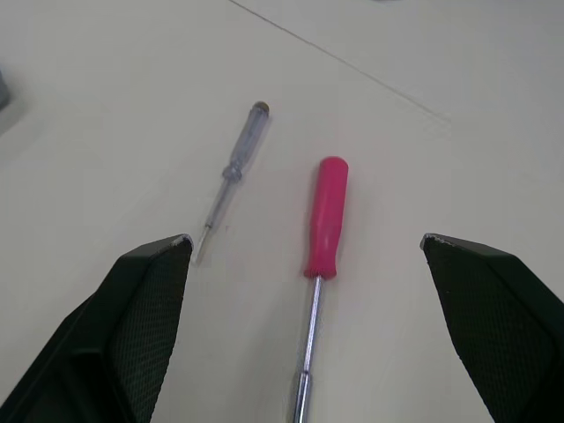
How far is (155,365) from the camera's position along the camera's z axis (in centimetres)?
7.2

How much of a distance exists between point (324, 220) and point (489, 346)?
0.16 meters

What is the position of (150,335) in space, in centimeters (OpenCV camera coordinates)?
(-2.7, 2.5, 6.9)

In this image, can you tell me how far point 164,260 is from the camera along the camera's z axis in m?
0.08

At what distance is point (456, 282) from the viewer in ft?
0.28

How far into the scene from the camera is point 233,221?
223mm

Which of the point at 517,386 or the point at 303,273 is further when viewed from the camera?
the point at 303,273

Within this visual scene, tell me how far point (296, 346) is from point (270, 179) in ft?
0.37

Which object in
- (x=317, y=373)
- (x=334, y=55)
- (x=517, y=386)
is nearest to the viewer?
(x=517, y=386)

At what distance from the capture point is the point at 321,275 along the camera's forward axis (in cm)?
21.4

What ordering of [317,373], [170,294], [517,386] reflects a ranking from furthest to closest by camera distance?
1. [317,373]
2. [170,294]
3. [517,386]

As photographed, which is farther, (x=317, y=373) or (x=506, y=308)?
(x=317, y=373)

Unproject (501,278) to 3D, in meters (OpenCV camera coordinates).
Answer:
(0.043, 0.013, 0.067)

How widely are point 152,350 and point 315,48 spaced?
1.060 feet

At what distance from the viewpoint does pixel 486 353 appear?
0.07 m

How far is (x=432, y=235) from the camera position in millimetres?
96

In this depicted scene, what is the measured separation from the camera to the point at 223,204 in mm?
226

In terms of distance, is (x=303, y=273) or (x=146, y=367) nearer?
(x=146, y=367)

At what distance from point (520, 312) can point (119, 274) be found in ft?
0.25

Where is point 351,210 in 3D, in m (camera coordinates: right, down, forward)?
(0.049, -0.002, 0.246)

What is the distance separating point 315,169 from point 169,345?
19.2cm

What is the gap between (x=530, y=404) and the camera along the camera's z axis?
0.06m
